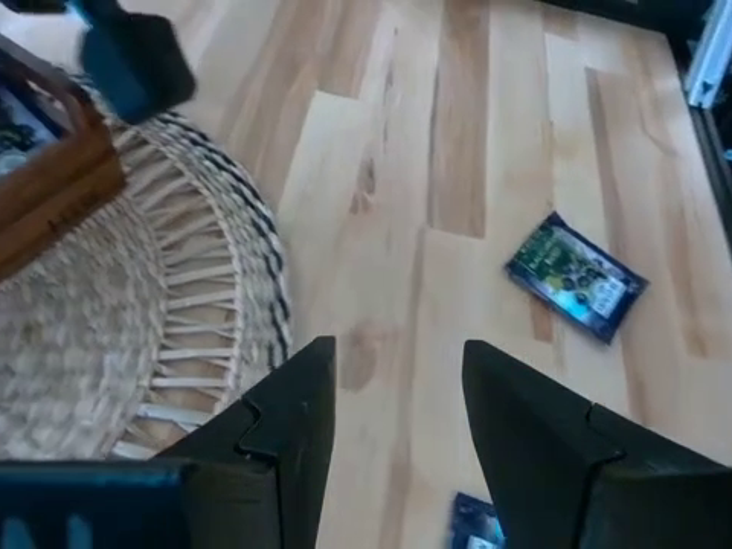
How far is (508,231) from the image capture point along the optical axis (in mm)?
323

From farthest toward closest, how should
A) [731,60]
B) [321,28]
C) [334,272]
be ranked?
1. [731,60]
2. [321,28]
3. [334,272]

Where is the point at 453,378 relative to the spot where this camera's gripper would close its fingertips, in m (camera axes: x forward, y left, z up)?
(0.154, -0.037, -0.036)

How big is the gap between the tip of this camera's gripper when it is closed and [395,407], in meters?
0.149

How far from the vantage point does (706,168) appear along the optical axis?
39.0 centimetres

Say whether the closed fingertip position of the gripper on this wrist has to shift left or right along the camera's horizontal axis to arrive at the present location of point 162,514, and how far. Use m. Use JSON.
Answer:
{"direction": "left", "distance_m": 0.024}

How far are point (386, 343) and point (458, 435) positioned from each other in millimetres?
59

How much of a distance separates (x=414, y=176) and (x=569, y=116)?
0.156 m

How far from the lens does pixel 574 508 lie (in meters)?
0.064

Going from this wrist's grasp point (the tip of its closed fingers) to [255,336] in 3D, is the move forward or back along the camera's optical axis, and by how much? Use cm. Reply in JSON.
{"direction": "forward", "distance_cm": 14.5}

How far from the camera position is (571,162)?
1.203 ft

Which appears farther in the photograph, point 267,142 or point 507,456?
point 267,142

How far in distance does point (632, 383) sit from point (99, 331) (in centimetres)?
28.7

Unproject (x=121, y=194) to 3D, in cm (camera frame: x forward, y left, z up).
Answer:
(28.6, 14.3, 4.7)

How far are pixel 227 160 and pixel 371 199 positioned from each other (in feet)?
0.307

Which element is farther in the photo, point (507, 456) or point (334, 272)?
point (334, 272)

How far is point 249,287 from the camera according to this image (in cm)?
26.8

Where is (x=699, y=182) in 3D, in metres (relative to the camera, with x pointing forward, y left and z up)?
(0.379, -0.258, 0.071)

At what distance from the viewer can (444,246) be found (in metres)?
0.308

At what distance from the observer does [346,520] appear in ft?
0.722

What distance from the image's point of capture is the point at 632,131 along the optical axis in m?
0.398

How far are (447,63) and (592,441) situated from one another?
396 mm

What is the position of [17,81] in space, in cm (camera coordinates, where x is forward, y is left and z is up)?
(25.6, 18.2, 10.1)

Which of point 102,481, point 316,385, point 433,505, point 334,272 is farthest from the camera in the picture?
point 334,272

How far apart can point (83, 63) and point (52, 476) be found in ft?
0.698

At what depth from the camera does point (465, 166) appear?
13.65 inches
